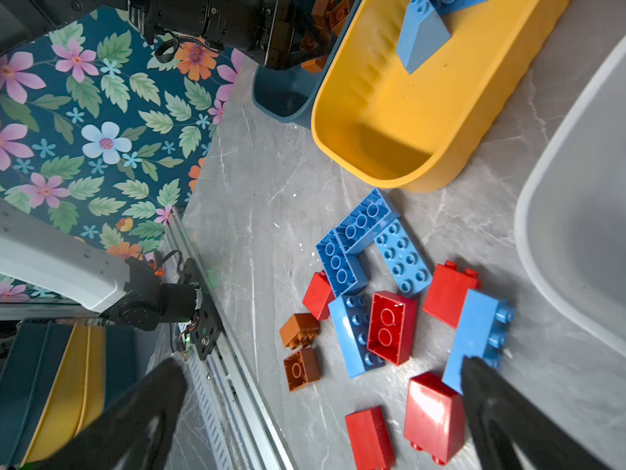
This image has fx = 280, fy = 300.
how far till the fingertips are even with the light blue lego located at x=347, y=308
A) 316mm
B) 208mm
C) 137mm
C
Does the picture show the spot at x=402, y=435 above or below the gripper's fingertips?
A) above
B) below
B
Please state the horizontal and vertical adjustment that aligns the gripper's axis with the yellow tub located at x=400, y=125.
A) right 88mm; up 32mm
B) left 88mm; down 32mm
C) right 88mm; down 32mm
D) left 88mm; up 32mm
A
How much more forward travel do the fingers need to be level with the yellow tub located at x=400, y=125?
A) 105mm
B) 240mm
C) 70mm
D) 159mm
B
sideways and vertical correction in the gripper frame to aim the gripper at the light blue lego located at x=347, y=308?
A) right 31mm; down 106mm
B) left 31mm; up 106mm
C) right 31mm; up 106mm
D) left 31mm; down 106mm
A
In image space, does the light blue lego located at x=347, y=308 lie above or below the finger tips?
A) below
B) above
B
